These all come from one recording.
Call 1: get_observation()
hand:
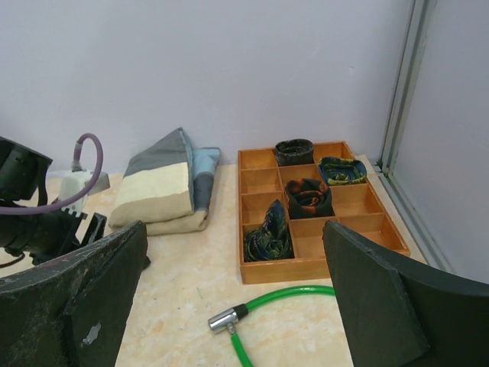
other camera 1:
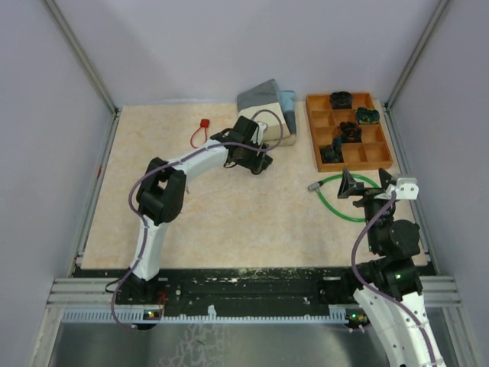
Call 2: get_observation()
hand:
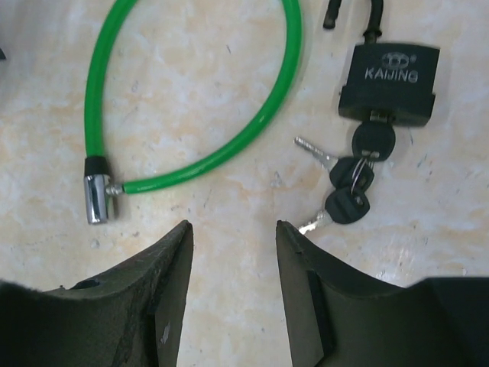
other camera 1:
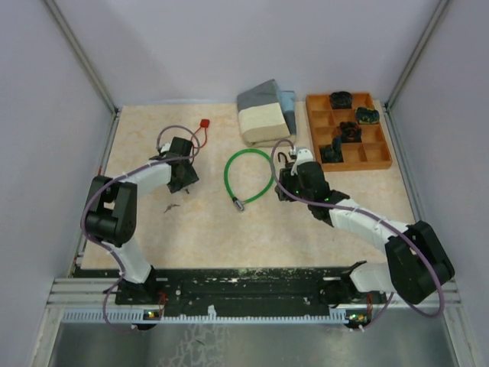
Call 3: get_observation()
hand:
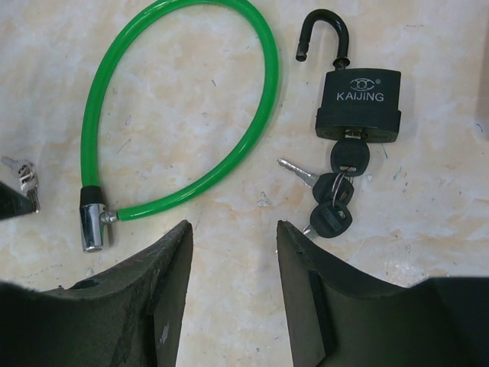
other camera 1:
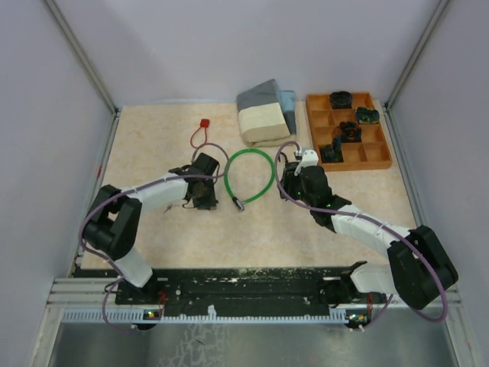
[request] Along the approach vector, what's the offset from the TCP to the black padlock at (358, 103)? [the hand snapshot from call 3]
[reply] 0.098 metres from the fingertips.
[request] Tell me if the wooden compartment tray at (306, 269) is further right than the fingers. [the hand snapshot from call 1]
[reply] yes
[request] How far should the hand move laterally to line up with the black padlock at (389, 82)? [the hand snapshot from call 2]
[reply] 0.097 metres to the right, approximately.
